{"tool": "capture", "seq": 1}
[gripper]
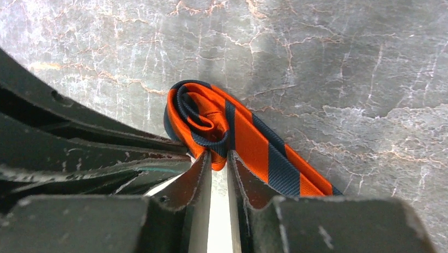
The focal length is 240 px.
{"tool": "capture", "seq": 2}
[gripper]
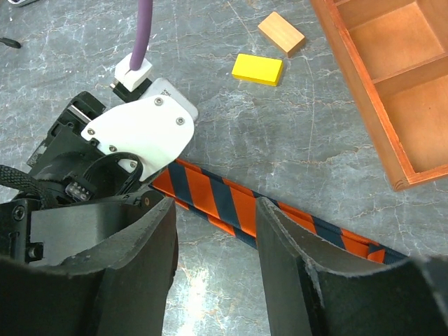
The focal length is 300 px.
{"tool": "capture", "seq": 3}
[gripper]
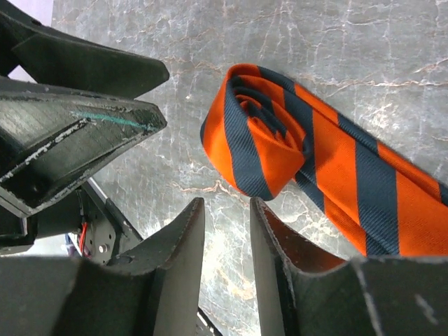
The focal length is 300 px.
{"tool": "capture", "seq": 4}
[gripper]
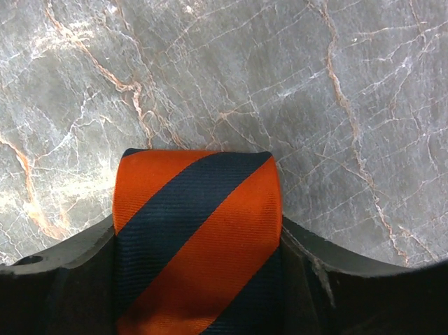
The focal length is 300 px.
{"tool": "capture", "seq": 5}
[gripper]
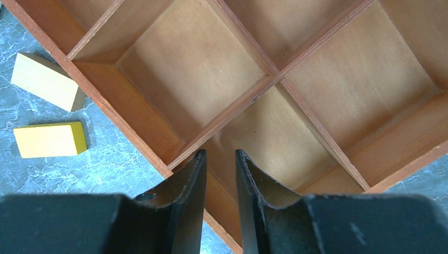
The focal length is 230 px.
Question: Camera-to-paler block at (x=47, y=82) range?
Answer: 168 millimeters

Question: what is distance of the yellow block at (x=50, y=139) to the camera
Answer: 179 millimeters

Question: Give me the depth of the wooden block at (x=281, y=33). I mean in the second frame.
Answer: 322 millimeters

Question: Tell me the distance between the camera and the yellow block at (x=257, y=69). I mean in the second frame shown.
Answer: 322 millimeters

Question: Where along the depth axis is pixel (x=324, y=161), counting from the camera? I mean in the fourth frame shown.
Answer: 151 millimeters

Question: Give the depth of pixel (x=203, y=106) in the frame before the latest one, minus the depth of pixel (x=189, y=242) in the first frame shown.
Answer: 83 millimeters

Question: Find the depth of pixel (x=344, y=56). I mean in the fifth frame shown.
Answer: 156 millimeters

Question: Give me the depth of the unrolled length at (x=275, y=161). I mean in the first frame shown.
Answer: 139 millimeters

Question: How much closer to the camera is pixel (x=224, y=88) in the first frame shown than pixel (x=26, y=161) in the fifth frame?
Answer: 35 millimeters

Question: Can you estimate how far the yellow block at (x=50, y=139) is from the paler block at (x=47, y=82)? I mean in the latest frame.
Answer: 44 millimeters

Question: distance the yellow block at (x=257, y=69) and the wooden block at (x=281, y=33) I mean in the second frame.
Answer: 47 millimeters

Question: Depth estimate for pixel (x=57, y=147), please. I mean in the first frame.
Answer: 82 millimeters

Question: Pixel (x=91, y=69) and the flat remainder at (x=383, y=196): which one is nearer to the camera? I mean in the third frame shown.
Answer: The flat remainder at (x=383, y=196)

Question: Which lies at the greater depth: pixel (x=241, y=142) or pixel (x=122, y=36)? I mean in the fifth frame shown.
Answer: Pixel (x=241, y=142)

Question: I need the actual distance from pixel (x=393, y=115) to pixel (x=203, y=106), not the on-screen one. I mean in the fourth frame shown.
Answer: 89 millimeters

